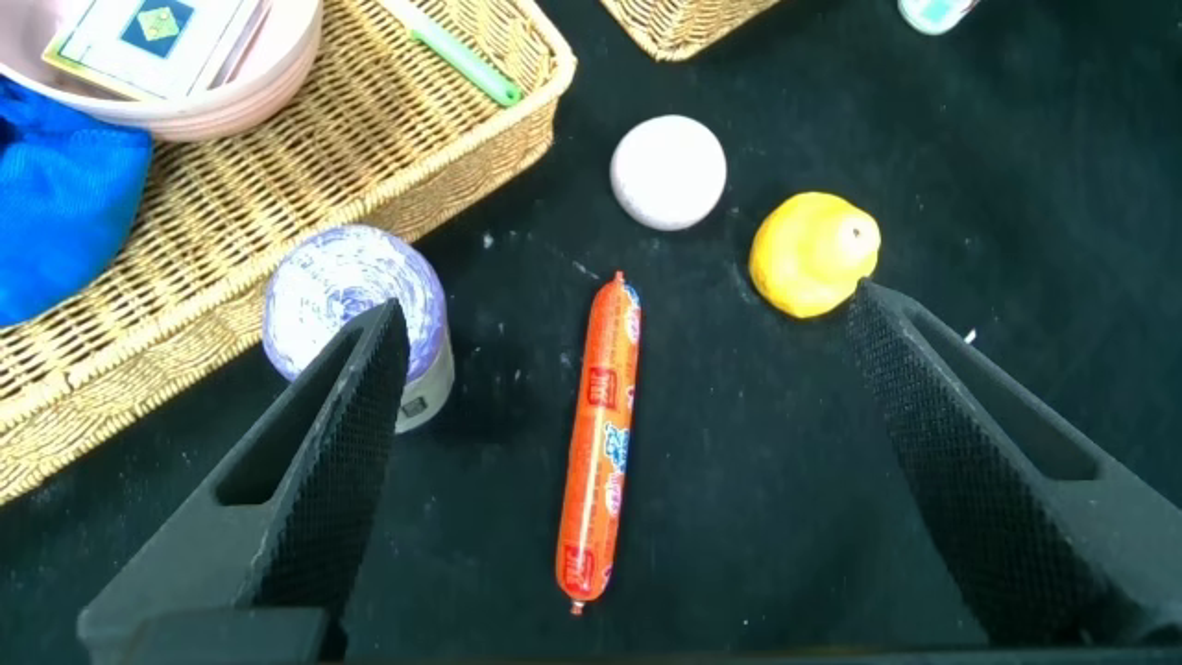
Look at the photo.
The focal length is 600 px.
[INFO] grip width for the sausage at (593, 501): 1.1 in
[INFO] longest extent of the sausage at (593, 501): 7.0 in
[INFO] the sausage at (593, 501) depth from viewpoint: 11.5 in
